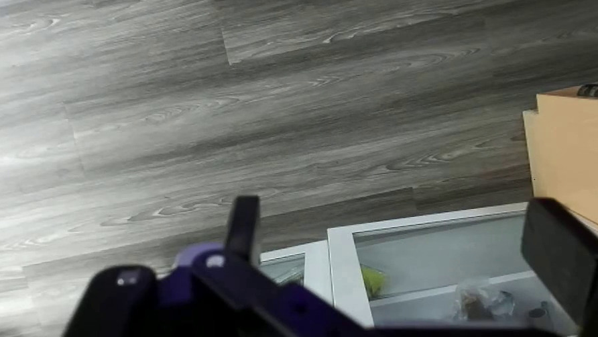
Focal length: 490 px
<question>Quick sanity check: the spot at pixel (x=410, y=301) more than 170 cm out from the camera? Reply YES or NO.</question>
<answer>NO</answer>
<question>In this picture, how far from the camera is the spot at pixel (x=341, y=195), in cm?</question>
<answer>Around 150.5 cm</answer>
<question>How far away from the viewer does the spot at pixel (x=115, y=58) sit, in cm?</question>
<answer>Around 142.9 cm</answer>
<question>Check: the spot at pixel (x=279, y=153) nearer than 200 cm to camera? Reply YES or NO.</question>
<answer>YES</answer>
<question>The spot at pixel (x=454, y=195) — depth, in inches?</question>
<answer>Around 59.3 in</answer>
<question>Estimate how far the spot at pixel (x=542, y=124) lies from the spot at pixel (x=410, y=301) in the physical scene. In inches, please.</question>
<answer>Around 25.4 in</answer>
